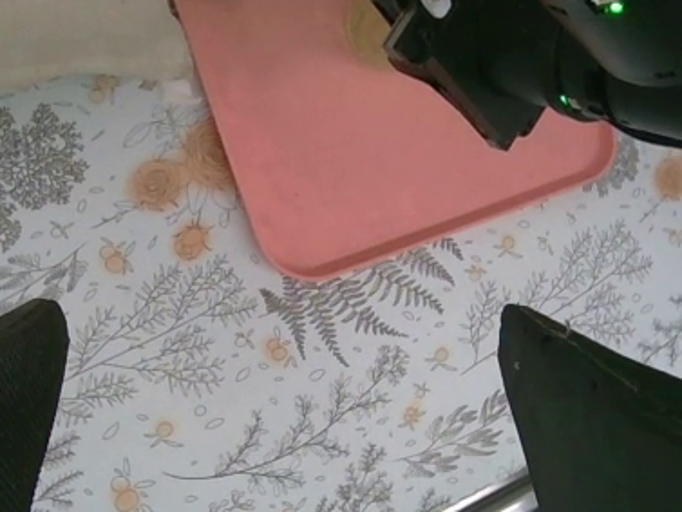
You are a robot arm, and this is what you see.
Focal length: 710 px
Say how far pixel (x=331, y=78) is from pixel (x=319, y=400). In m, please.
0.199 meters

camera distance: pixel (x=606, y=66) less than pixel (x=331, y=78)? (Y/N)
Y

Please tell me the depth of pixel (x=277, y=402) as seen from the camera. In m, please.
0.420 meters

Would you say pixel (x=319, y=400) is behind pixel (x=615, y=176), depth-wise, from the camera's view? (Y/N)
N

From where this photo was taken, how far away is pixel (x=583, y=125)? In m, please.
0.508 meters

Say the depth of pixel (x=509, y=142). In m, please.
0.313 meters

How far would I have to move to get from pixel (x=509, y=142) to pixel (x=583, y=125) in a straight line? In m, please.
0.222 meters

